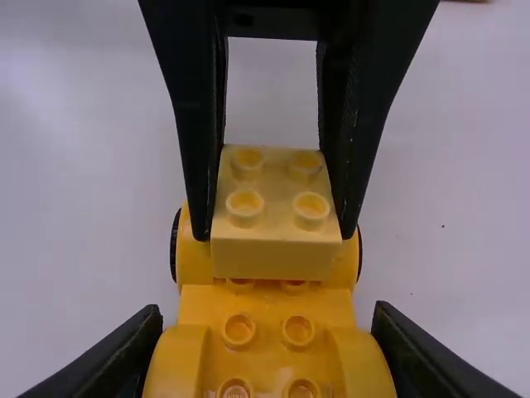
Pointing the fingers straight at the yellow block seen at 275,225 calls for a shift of 2 millimeters to the right and 31 millimeters up.
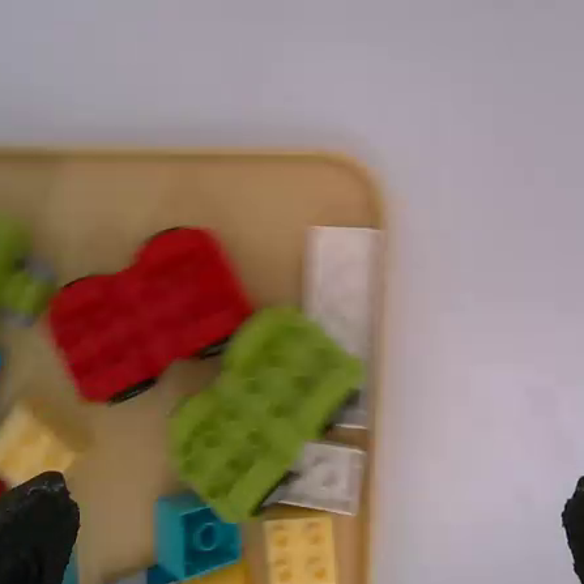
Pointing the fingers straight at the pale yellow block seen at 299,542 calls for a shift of 8 millimeters to the left and 126 millimeters down.
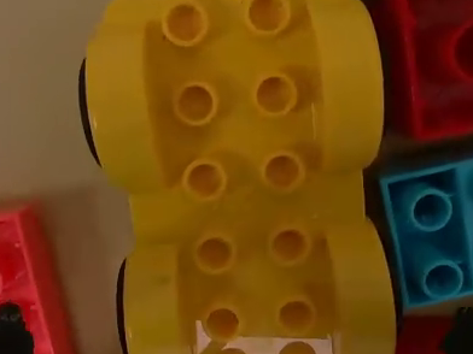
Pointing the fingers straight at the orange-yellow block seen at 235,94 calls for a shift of 0 millimeters to the left and 43 millimeters up.
